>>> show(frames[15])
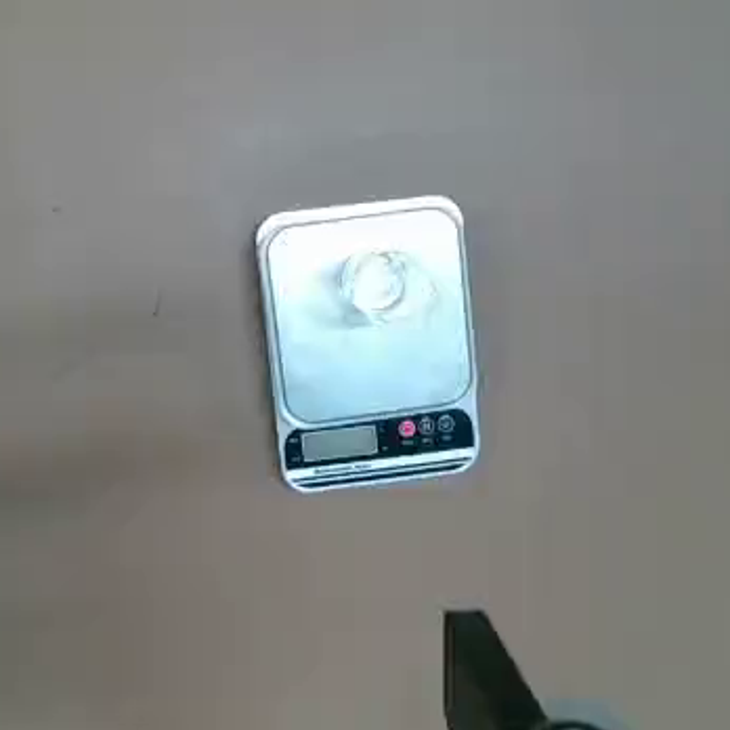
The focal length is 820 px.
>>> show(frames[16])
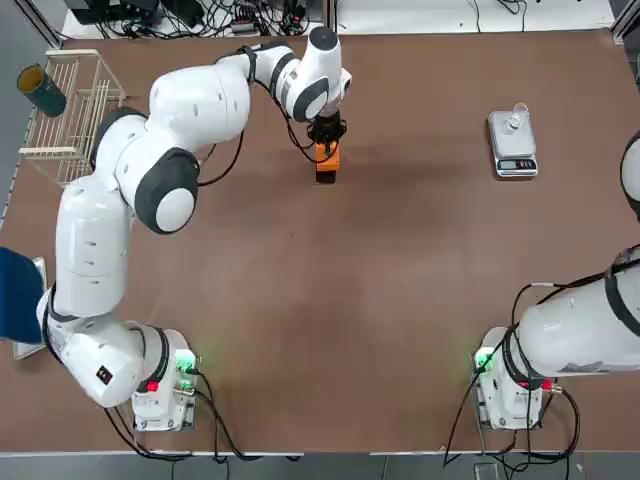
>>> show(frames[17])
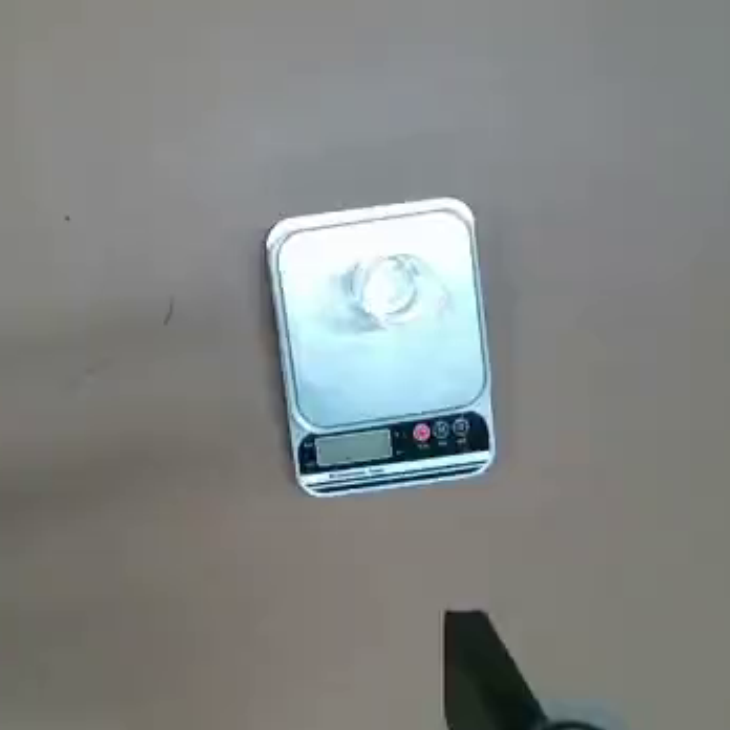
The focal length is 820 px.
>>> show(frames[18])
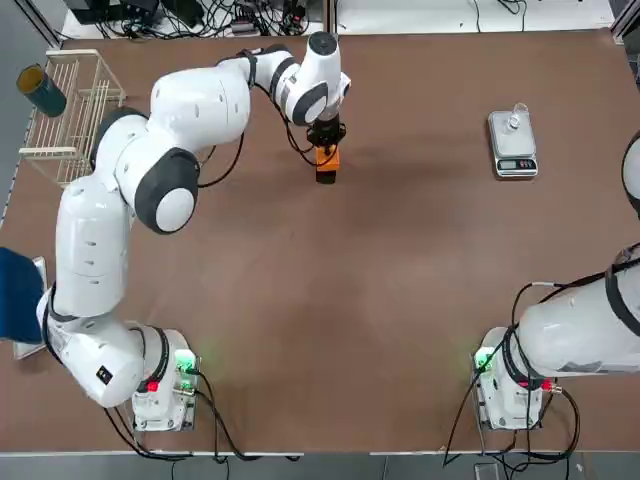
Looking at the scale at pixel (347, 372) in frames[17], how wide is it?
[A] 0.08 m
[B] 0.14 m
[B] 0.14 m
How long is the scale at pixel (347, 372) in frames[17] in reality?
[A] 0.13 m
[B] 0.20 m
[B] 0.20 m
